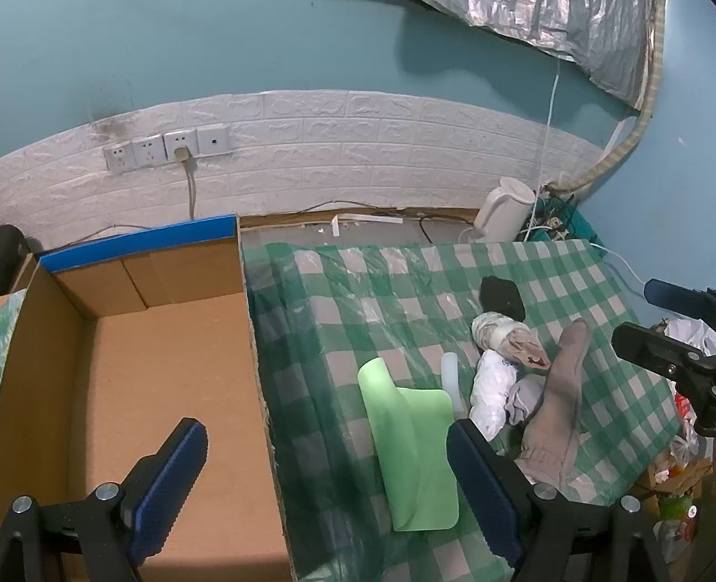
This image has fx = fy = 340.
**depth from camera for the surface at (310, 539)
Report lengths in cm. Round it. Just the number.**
22

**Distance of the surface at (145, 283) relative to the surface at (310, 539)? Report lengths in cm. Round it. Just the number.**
30

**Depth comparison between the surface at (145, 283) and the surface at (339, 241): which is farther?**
surface at (339, 241)

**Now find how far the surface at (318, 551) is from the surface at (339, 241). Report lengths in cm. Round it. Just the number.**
85

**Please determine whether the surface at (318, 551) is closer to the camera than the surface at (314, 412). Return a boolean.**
True

